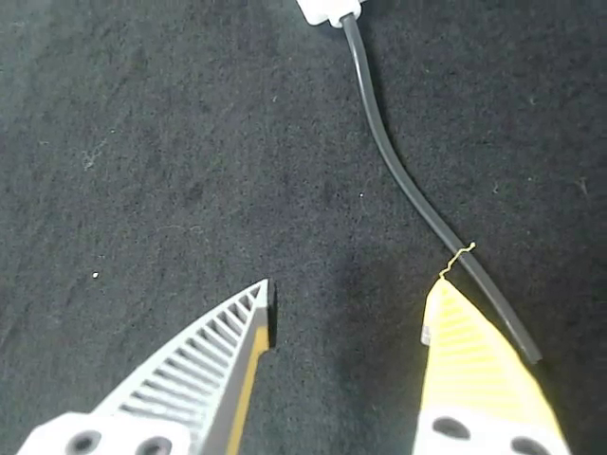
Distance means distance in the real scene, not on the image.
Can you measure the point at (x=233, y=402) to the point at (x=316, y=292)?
About 6.8 centimetres, straight-line.
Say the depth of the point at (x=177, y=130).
About 18.8 centimetres.
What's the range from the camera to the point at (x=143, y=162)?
Roughly 19.1 centimetres from the viewpoint.
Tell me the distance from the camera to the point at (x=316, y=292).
About 15.5 centimetres.
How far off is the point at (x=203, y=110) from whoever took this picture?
Maybe 18.5 centimetres.
